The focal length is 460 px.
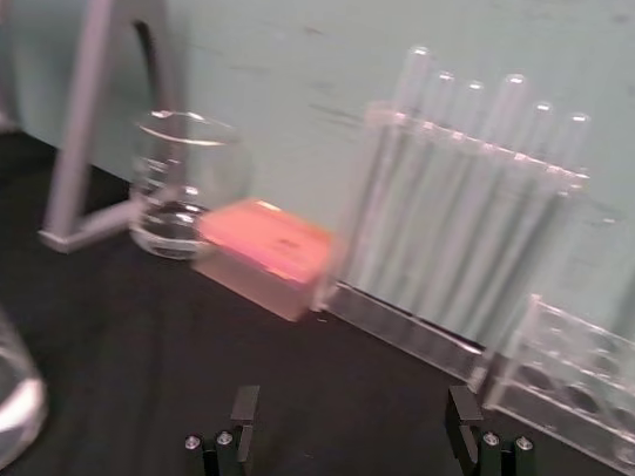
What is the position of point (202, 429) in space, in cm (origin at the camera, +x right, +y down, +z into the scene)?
(-7.1, 11.8, 28.1)

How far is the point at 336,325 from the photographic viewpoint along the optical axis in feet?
1.336

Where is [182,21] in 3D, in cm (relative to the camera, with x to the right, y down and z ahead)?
(-13.4, -21.6, 47.0)

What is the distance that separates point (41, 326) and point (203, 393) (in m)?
0.128

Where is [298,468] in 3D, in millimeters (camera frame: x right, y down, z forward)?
(-11, 139, 272)

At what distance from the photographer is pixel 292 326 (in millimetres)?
392

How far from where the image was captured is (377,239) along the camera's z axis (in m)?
0.443

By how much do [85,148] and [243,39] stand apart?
176 millimetres

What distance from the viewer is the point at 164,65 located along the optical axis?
435 millimetres

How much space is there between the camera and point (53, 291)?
0.364 metres

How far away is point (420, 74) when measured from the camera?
14.89 inches

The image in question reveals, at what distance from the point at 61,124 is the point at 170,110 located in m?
0.227

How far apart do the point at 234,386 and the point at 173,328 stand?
0.073 metres

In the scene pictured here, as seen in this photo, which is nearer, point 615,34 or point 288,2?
point 615,34

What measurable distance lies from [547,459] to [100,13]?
470mm

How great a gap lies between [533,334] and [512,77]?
0.194 m

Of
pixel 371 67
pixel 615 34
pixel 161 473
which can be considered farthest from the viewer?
pixel 371 67

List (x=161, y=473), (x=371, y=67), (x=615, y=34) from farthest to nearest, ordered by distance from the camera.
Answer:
(x=371, y=67) → (x=615, y=34) → (x=161, y=473)

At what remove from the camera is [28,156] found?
0.571 metres

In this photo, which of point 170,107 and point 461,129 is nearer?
point 461,129

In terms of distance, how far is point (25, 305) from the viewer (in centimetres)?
34.5

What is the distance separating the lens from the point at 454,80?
36.8cm
